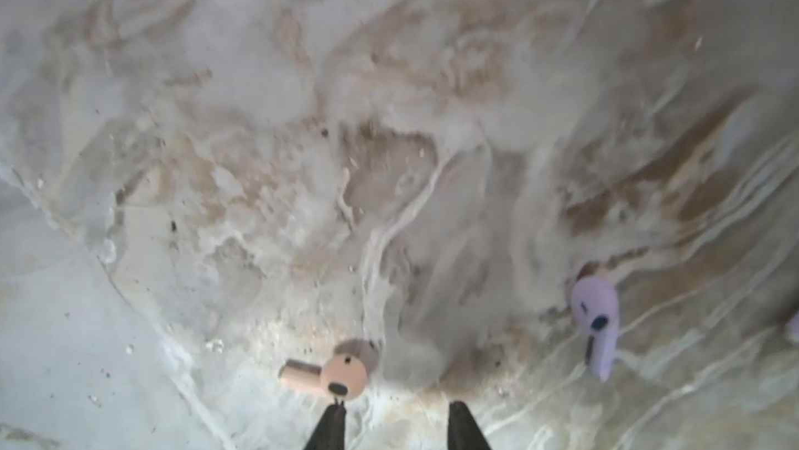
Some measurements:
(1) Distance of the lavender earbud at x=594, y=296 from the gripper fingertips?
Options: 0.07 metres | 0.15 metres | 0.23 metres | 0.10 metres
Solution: 0.07 metres
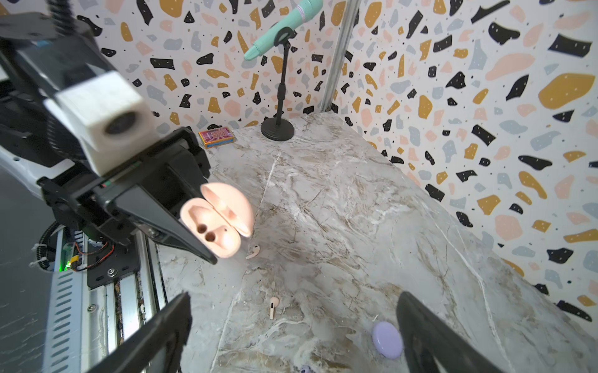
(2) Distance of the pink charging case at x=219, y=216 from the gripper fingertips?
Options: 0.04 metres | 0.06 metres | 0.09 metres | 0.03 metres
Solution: 0.09 metres
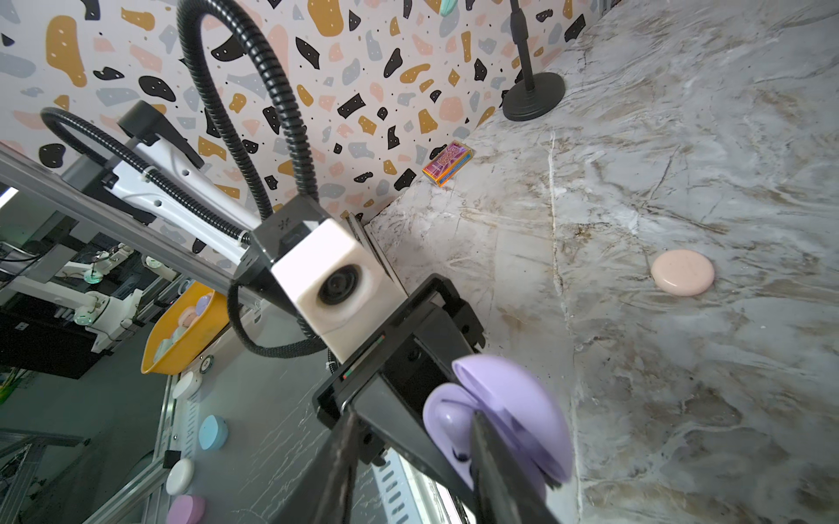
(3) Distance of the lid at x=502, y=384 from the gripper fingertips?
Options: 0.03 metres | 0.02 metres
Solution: 0.03 metres
